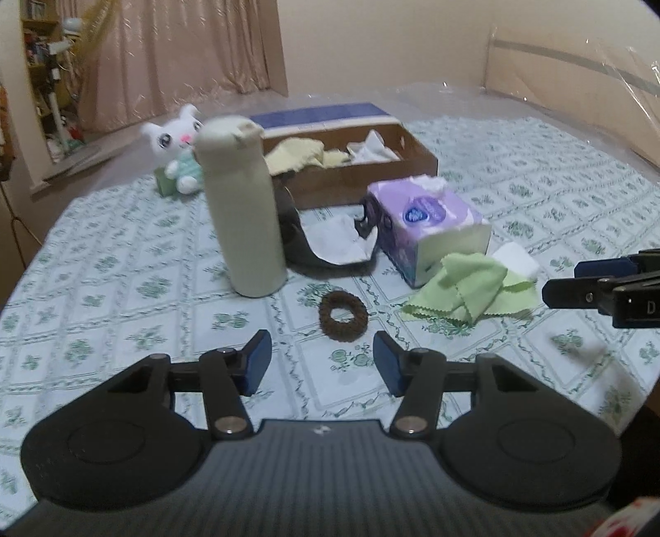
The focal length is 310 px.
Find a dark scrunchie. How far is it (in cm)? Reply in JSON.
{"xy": [338, 331], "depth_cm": 27.4}
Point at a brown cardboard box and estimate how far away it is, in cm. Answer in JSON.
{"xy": [314, 187], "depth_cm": 43.6}
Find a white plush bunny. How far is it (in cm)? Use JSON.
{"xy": [170, 140], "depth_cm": 49.8}
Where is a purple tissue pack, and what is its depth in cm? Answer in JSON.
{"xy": [425, 222], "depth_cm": 29.3}
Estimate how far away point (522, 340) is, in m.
0.24
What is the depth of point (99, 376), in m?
0.24
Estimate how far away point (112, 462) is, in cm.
4.0
